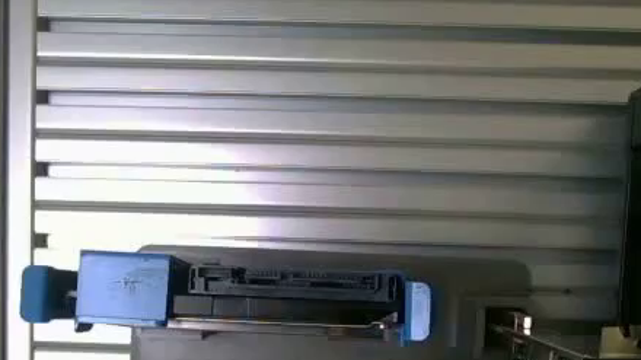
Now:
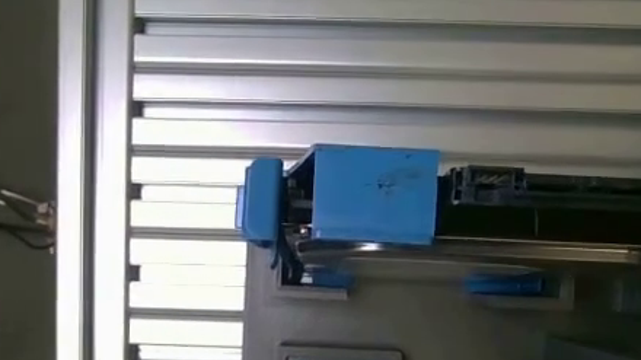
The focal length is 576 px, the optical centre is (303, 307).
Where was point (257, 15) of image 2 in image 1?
[142, 88]
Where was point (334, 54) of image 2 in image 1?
[208, 122]
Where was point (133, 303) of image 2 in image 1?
[38, 338]
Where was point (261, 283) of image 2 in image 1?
hidden
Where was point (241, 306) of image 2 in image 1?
[129, 342]
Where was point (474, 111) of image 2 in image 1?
[330, 171]
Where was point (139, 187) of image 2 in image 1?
[44, 236]
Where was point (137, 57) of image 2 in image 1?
[39, 125]
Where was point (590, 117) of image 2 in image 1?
[431, 176]
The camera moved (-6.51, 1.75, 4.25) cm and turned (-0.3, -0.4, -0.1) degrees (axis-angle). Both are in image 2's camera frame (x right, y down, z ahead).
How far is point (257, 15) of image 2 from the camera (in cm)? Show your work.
In image 1: (142, 88)
Lens distortion: small
Without the rotation = (142, 88) rotated by (0.3, 0.4, 0.1) degrees = (146, 85)
Parallax in x = 146 - 257 = -111 px
Pixels from centre = 146 - 303 = -157 px
Depth = (focal length * move right - pixels from centre * move ahead) / parallax = (576 * (-6.51) - (-157) * 4.25) / (-111) = (-3749.76 - (-667.25)) / (-111) = -3082.51 / (-111) = 27.8 cm
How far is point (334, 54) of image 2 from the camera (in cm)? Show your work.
In image 1: (208, 122)
Lens distortion: small
Without the rotation = (208, 122) rotated by (0.3, 0.4, 0.1) degrees = (212, 119)
Parallax in x = 212 - 334 = -122 px
Pixels from centre = 212 - 303 = -91 px
Depth = (focal length * move right - pixels from centre * move ahead) / parallax = (576 * (-6.51) - (-91) * 4.25) / (-122) = (-3749.76 - (-386.75)) / (-122) = -3363.01 / (-122) = 27.6 cm
